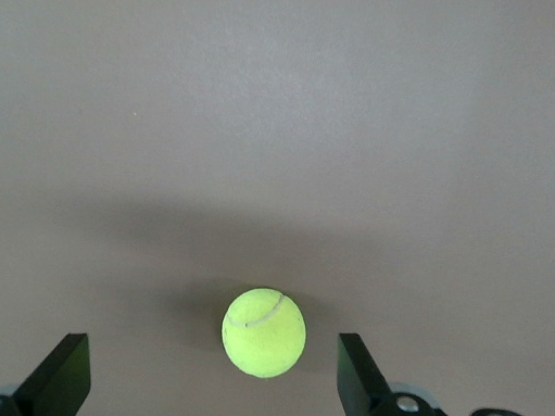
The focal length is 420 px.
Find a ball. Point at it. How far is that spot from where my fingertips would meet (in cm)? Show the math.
Where the fingertips would meet: pixel (214, 340), depth: about 16.4 cm
Ball: pixel (262, 331), depth: about 31.1 cm
Forward = object depth - fingertip depth = 31.1 - 16.4 = 14.7 cm
Right of the fingertips: about 2.6 cm
Down from the fingertips: about 4.9 cm
Total distance = sqrt(forward^2 + right^2 + down^2) = sqrt(14.7^2 + 2.6^2 + 4.9^2) = 15.7 cm
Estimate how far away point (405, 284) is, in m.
0.354
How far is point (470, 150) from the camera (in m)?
0.342
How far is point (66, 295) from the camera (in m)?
0.363
